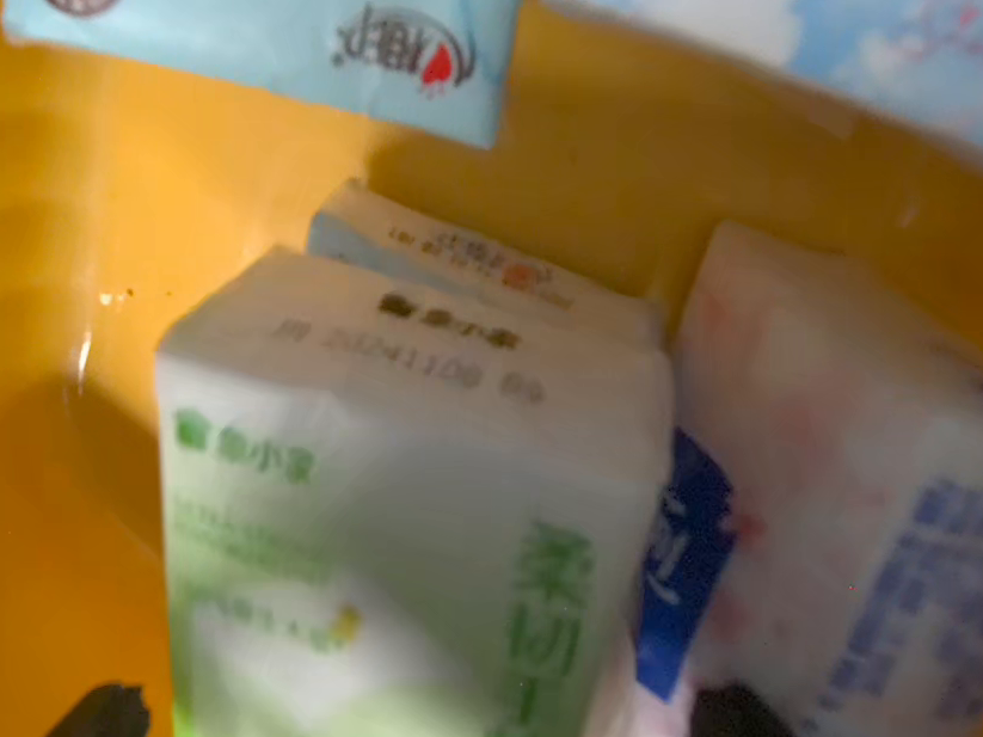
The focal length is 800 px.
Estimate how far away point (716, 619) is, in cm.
8.9
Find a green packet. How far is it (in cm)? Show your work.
Position in the image: (372, 562)
Edges: (162, 504), (621, 639)
Size in the image = √((621 - 162)² + (639 - 504)²) = 478 px
Physical size ≈ 5.2 cm
Distance from the camera = focal length × physical size / size in the image = 800 × 5.2 / 478 = 8.7 cm
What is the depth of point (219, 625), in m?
0.094
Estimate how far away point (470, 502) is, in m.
0.082
